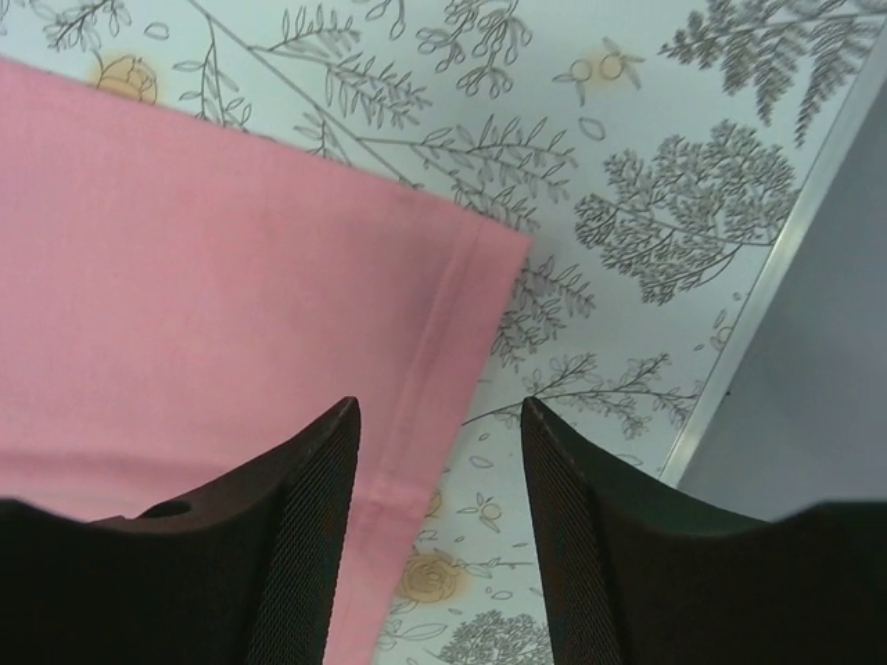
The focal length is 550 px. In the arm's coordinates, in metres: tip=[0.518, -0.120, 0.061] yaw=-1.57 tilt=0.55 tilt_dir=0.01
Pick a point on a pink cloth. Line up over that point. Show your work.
Pink cloth: at (208, 283)
Where the gripper would land: (441, 351)
Error right in the image ≈ -0.079 m
Error up in the image ≈ 0.025 m
Image right, in the arm's axes = (cos(yaw), sin(yaw)) = (cos(-1.57), sin(-1.57)) = (0.001, -1.000)
Image up, in the arm's axes = (-sin(yaw), cos(yaw)) = (1.000, 0.001)
Move = error right × image right + error up × image up = -0.079 × (0.001, -1.000) + 0.025 × (1.000, 0.001) = (0.025, 0.079) m
Goal = tip + move = (0.518, -0.120) + (0.025, 0.079) = (0.543, -0.041) m
Length of the move = √(0.025² + 0.079²) = 0.083 m
Lined up before the move (within 0.02 m)? 0.083 ≥ 0.02, so no
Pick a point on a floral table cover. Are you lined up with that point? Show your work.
Floral table cover: at (647, 135)
Where the gripper would land: (441, 351)
Error right in the image ≈ 0.064 m
Error up in the image ≈ 0.072 m
Image right, in the arm's axes = (cos(yaw), sin(yaw)) = (cos(-1.57), sin(-1.57)) = (0.001, -1.000)
Image up, in the arm's axes = (-sin(yaw), cos(yaw)) = (1.000, 0.001)
Move = error right × image right + error up × image up = 0.064 × (0.001, -1.000) + 0.072 × (1.000, 0.001) = (0.072, -0.064) m
Goal = tip + move = (0.518, -0.120) + (0.072, -0.064) = (0.590, -0.184) m
Length of the move = √(0.072² + (-0.064)²) = 0.096 m
Lined up (within 0.02 m)? 0.096 ≥ 0.02, so no
